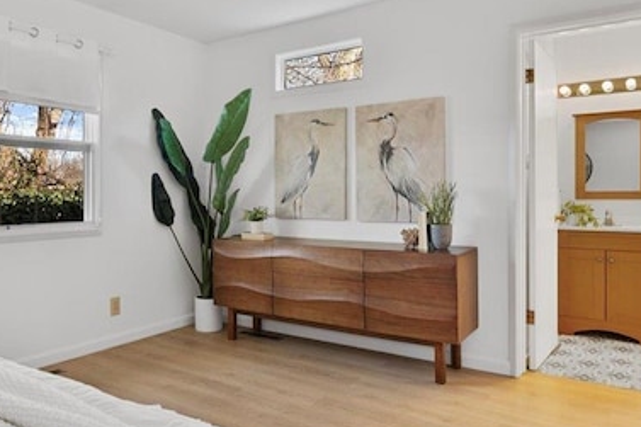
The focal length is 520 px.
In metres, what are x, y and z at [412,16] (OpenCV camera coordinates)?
(0.61, -1.35, 3.63)

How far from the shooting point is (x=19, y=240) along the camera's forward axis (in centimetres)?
306

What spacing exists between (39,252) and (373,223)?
7.43 ft

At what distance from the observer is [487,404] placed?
2.96 meters

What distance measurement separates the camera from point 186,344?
12.4 ft

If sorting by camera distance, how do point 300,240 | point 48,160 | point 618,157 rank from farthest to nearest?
point 618,157, point 300,240, point 48,160

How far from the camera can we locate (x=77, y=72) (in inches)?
129

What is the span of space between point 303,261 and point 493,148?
139cm

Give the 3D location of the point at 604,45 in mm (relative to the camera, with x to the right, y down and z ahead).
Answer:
(2243, -1364, 4514)

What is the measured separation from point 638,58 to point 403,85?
225 cm

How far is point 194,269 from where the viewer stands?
445cm

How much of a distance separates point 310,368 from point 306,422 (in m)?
0.80

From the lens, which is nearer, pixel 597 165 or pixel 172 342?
pixel 172 342

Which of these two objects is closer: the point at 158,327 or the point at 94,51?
the point at 94,51

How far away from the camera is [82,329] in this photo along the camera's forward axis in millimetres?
3445

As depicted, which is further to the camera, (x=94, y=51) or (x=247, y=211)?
(x=247, y=211)

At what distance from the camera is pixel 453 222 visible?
11.7 ft

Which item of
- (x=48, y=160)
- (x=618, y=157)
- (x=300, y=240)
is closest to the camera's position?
(x=48, y=160)

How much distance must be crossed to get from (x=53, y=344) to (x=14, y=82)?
1.68 m

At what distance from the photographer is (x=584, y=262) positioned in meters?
4.44

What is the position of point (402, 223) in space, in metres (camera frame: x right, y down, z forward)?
(0.54, 0.06, 3.71)

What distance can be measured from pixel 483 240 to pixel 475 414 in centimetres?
109

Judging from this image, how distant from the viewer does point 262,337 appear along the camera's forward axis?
13.2 ft
